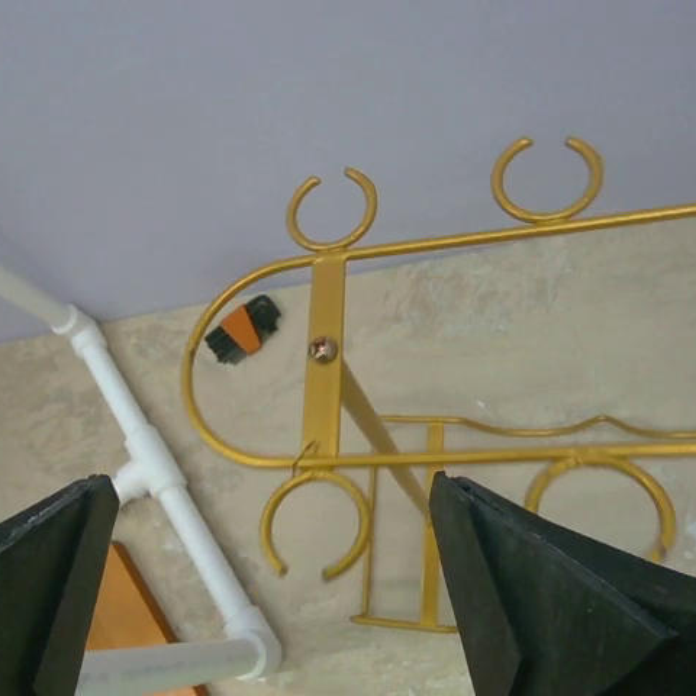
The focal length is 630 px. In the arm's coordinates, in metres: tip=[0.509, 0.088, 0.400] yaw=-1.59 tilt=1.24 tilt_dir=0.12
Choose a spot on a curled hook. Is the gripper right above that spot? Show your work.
Curled hook: pixel (353, 173)
Spot straight below the gripper: (458, 573)
Error right in the picture ~ -0.028 m
Error up in the picture ~ 0.264 m
Picture right, in the arm's axes = (cos(yaw), sin(yaw)) = (cos(-1.59), sin(-1.59)) = (-0.019, -1.000)
Picture up, in the arm's axes = (-sin(yaw), cos(yaw)) = (1.000, -0.019)
Move = error right * picture right + error up * picture up = -0.028 * (-0.019, -1.000) + 0.264 * (1.000, -0.019) = (0.265, 0.023) m
New position = tip + move = (0.509, 0.088) + (0.265, 0.023) = (0.774, 0.111) m
Distance to move = sqrt(0.265**2 + 0.023**2) = 0.266 m
Lined up (within 0.02 m)? 0.266 >= 0.02, so no
